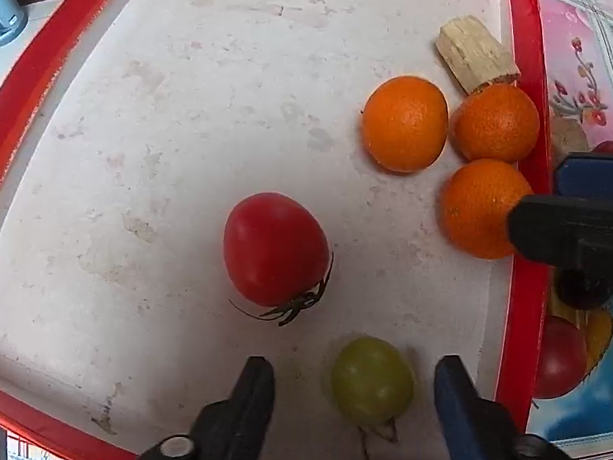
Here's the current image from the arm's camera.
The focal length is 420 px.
In image pixel coordinates, with x growing rightward, does the red tomato @ (563, 353) have a smaller x value than the green fruit @ (372, 375)?
No.
After a quarter turn counterclockwise, is the green fruit @ (372, 375) above or below the red tomato @ (563, 353)?
Below.
